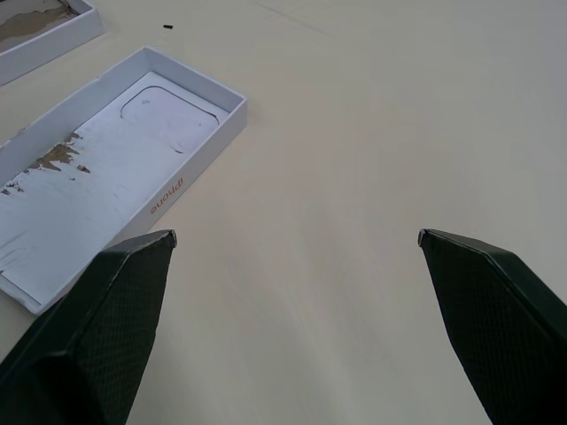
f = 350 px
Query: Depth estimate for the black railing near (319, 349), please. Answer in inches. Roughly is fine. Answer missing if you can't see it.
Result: missing
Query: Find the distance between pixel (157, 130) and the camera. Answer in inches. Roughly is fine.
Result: 10
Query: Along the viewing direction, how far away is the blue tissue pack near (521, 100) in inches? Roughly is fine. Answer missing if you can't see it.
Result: missing
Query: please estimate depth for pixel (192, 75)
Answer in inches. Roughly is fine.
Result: 11
